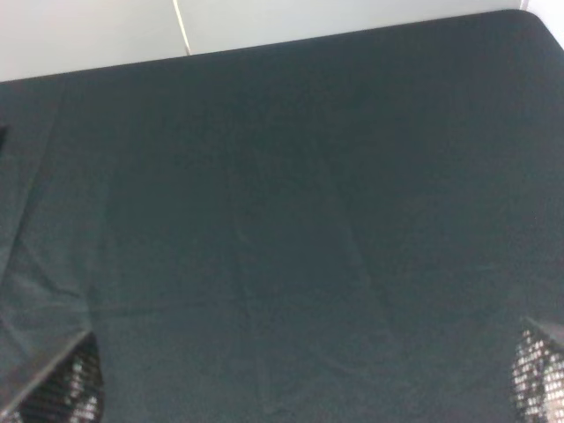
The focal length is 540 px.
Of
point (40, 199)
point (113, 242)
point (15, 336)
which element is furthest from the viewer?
point (40, 199)

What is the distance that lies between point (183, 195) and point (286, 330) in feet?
0.58

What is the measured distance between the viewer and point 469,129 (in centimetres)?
53.1

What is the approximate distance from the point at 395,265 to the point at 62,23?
494 mm

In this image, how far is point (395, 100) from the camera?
57.3cm

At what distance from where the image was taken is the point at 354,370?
38.0 cm

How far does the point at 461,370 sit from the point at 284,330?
12.8cm

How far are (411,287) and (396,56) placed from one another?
0.32m

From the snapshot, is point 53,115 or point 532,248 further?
point 53,115

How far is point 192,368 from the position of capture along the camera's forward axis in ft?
1.28

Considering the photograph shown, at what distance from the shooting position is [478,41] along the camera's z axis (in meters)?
0.63

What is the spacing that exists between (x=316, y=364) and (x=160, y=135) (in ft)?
1.00

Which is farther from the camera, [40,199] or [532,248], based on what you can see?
[40,199]

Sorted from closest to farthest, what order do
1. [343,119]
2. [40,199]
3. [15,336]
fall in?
1. [15,336]
2. [40,199]
3. [343,119]

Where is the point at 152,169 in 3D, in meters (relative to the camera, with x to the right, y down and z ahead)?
(-0.130, -0.043, 0.533)

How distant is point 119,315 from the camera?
42.6cm

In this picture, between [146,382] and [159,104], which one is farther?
[159,104]

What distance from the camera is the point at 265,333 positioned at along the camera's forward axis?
0.41 meters

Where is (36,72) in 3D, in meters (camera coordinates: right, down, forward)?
(-0.312, -0.177, 0.685)

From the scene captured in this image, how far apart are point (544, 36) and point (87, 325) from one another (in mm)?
578

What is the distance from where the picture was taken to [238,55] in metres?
0.66

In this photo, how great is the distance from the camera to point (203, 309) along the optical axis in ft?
1.39

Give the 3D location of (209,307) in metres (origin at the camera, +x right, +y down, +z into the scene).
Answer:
(-0.059, 0.075, 0.424)
